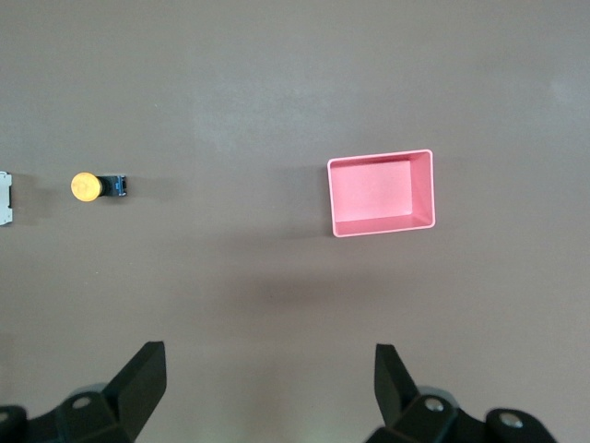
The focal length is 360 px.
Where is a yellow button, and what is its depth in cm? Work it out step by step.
Pixel: (87, 188)
Opposite edges: (75, 176), (96, 197)
Span in the image = sqrt((96 - 75)^2 + (197 - 176)^2) = 30 px
Physical span: about 3.9 cm
Distance from the camera = focal length * physical span / span in the image = 360 * 3.9 / 30 = 46.8 cm
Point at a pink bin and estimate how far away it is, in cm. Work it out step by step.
Pixel: (382, 193)
Opposite edges: (331, 198), (432, 188)
Span in the image = sqrt((432 - 331)^2 + (198 - 188)^2) = 101 px
Physical span: about 15.0 cm
Distance from the camera = focal length * physical span / span in the image = 360 * 15.0 / 101 = 53.5 cm
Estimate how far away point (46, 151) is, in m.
0.539
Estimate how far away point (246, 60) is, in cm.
52.4
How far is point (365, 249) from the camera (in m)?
0.574
